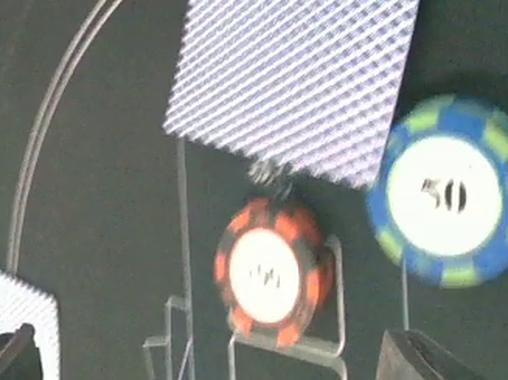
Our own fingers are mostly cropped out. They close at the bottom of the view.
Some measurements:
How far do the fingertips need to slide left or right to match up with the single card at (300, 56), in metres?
Right by 0.027 m.
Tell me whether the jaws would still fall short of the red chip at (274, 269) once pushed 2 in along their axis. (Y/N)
Y.
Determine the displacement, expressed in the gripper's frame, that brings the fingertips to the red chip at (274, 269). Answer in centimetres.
Right by 2.0 cm / down by 3.8 cm / forward by 7.5 cm.
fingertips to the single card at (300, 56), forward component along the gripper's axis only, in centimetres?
Roughly 10.0 cm.
